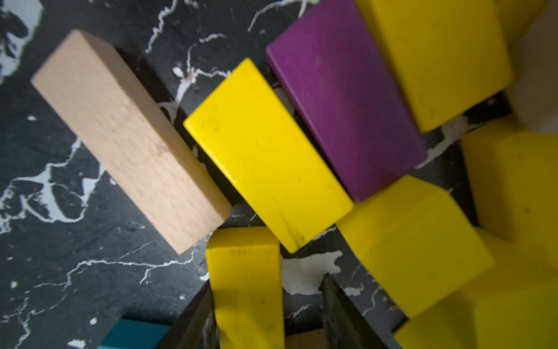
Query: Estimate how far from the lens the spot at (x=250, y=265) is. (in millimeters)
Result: 77 mm
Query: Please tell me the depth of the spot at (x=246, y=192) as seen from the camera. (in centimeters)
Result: 7.1 cm
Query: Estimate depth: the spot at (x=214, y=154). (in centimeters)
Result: 6.8 cm
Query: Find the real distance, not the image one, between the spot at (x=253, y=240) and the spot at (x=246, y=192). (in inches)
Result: 0.8 in
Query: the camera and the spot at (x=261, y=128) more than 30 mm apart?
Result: yep
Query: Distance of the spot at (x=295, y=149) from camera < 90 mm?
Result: yep
